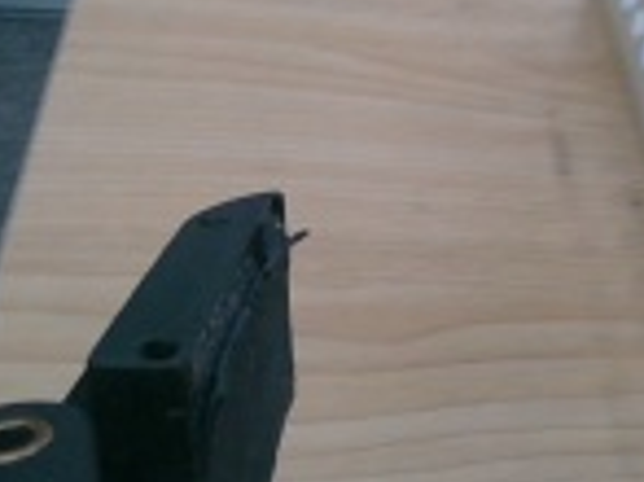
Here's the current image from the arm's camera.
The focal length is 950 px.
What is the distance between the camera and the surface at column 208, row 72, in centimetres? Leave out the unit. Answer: 28.8
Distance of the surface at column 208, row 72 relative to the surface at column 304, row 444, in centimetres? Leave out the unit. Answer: 12.7
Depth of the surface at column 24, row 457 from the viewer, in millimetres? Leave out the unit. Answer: 66
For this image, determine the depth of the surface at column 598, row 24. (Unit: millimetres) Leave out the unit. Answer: 322
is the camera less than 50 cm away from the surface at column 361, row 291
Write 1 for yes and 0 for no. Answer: 1
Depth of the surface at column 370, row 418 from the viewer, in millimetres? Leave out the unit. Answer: 214
